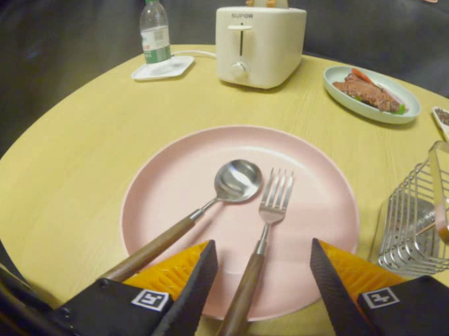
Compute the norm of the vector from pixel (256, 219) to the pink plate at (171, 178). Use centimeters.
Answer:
9.9
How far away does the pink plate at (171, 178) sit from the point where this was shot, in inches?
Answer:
8.8
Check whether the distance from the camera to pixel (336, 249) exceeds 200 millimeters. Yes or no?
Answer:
No.
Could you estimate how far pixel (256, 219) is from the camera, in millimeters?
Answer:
190
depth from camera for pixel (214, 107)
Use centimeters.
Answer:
32.8
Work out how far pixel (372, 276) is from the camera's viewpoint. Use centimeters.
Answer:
7.6
